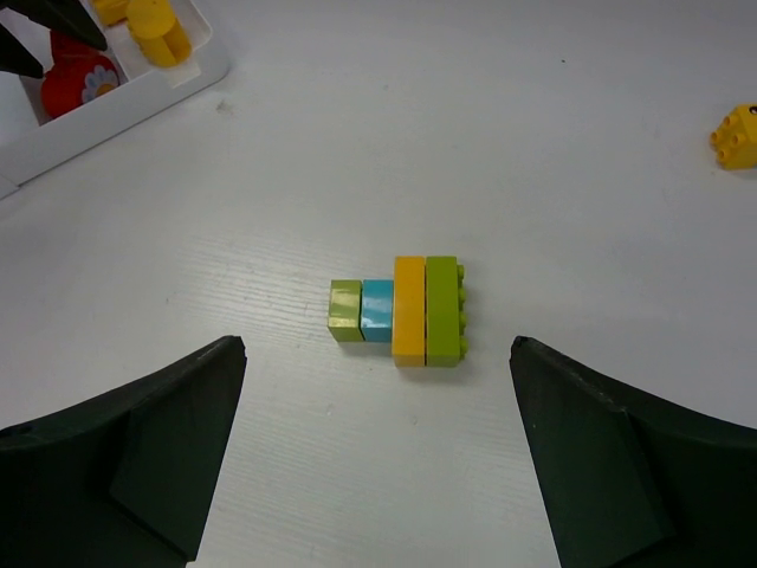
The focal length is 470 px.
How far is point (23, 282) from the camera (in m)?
0.351
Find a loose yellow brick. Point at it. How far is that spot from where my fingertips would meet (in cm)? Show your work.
Where the fingertips would meet: pixel (374, 347), depth ≈ 14.9 cm
Loose yellow brick: pixel (736, 134), depth ≈ 30.7 cm
Forward = object depth − fingertip depth = 30.7 − 14.9 = 15.8 cm
Right of the fingertips ≈ 24.2 cm
Down from the fingertips ≈ -11.9 cm
Total distance = √(forward² + right² + down²) = √(15.8² + 24.2² + (-11.9)²) = 31.3 cm
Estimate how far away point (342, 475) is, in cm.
27.6
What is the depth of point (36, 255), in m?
0.360
